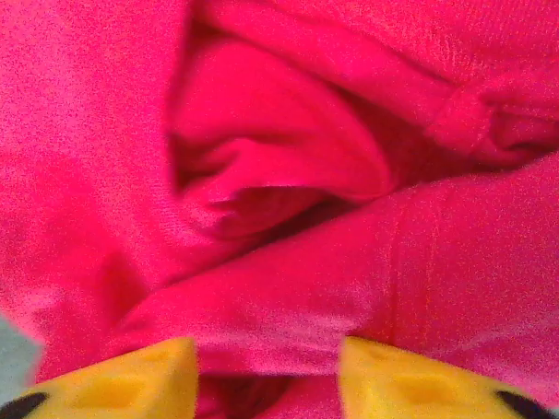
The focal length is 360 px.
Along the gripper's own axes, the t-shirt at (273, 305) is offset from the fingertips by 1 mm right, 10 mm up and 7 mm forward.
